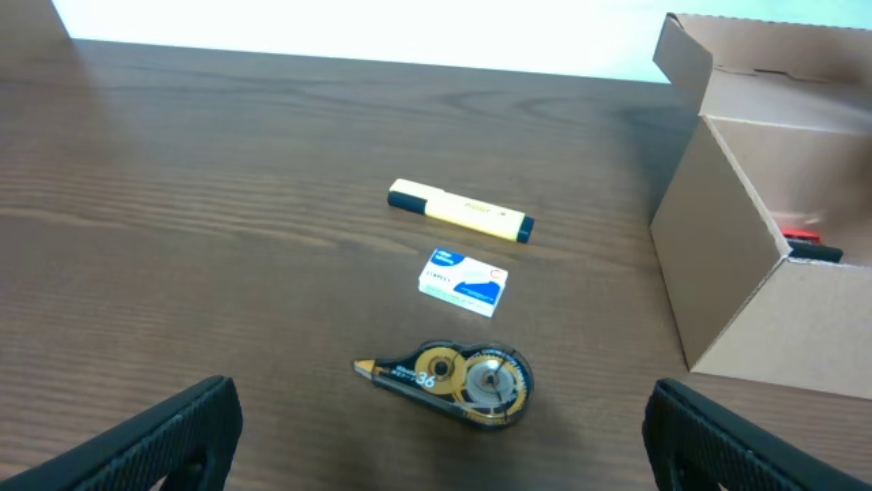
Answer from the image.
How far does the yellow highlighter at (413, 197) sit to either side of the jaws? (Unit: inches)
=> left by 0.8 inches
how far forward must the claw go to be level with the yellow highlighter
(Unit: inches)
=> 10.3 inches
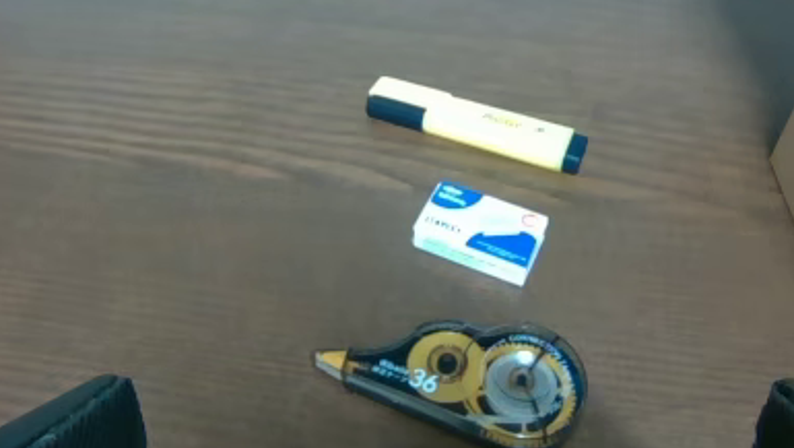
How far does the yellow highlighter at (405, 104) sit to either side of the jaws? (Unit: inches)
=> left by 0.8 inches
how far forward must the claw go to be level with the yellow highlighter
(Unit: inches)
=> 10.3 inches
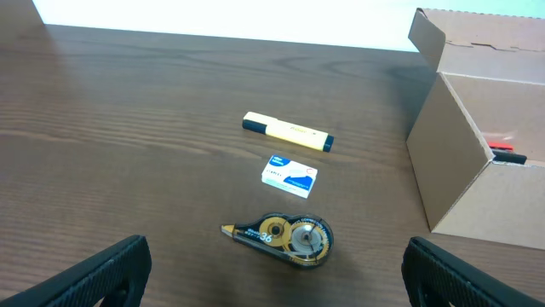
How far does the yellow highlighter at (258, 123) sit to either side of the jaws? (Unit: inches)
=> left by 0.8 inches
how far forward must the claw go to be level with the yellow highlighter
(Unit: inches)
=> 10.3 inches
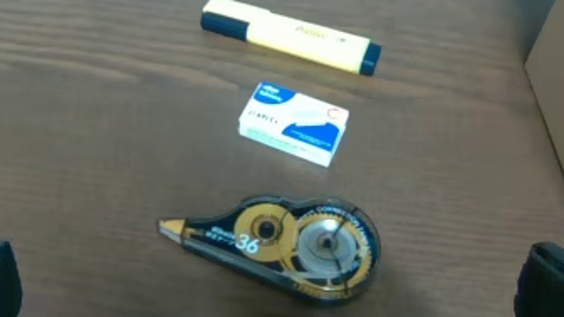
How far does the yellow highlighter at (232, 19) sit to either side of the jaws? (Unit: inches)
=> left by 0.8 inches
how far forward must the claw go to be level with the yellow highlighter
(Unit: inches)
=> 10.3 inches
